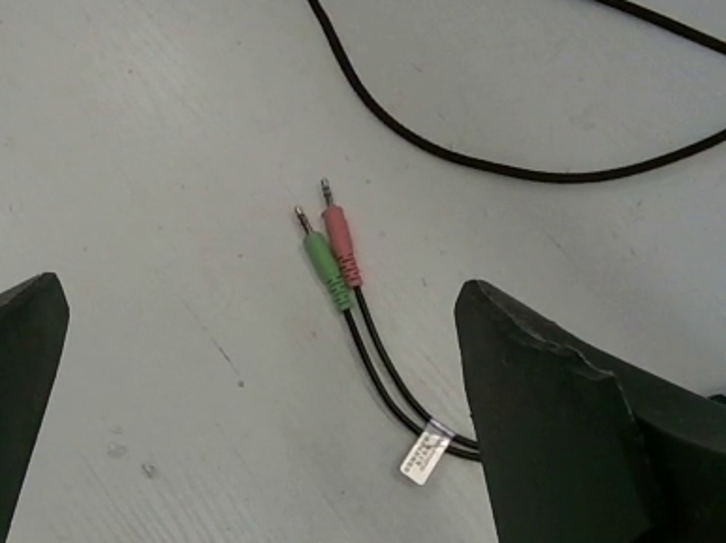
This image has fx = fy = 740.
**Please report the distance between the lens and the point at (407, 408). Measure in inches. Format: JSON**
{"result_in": 11.4}

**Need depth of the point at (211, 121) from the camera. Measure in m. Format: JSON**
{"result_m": 0.321}

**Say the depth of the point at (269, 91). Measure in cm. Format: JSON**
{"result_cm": 32.4}

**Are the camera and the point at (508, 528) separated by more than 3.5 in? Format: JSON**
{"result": true}

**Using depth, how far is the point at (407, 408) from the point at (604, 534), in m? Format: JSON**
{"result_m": 0.200}

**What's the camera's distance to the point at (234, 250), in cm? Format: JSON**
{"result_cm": 30.6}

